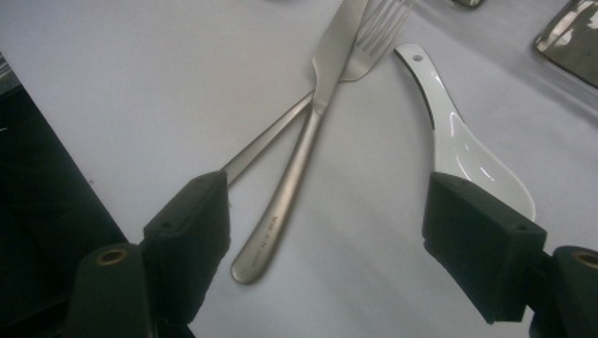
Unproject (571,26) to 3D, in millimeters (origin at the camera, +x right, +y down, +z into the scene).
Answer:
(176, -92, 197)

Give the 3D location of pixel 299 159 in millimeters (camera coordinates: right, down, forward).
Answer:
(1, -5, 183)

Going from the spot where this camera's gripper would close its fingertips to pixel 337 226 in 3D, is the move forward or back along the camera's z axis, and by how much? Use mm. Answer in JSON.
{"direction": "forward", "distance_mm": 60}

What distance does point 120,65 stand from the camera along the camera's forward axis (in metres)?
0.218

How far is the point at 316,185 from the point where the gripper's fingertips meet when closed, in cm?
6.8

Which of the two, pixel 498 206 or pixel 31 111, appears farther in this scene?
pixel 31 111

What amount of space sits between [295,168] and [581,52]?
192 millimetres

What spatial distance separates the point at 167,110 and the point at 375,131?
13.6 cm

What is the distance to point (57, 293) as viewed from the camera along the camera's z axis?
0.212 meters

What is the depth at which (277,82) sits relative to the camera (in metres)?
0.204

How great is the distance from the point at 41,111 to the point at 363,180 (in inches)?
8.73

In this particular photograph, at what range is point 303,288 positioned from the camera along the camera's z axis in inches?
6.42

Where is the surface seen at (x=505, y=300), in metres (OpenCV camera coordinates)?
(0.047, 0.030, 0.068)

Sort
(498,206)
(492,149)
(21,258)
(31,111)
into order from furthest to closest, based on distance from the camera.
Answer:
(31,111) → (21,258) → (492,149) → (498,206)

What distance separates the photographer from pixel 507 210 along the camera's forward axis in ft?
0.238

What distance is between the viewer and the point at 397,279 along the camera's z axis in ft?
0.530

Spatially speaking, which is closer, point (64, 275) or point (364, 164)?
point (364, 164)

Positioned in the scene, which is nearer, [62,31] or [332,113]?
[332,113]

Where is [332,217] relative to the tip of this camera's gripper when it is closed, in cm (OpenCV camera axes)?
(1.0, 2.1, 6.2)

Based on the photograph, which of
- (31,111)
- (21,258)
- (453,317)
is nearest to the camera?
(453,317)

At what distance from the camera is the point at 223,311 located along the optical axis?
162mm

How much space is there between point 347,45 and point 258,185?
10.7cm

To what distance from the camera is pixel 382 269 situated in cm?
16.3

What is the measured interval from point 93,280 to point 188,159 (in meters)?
0.140

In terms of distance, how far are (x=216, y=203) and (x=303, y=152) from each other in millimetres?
103

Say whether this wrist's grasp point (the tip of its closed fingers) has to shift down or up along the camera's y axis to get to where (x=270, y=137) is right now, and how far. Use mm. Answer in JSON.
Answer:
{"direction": "up", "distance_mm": 26}

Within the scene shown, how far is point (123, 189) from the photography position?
18.8cm
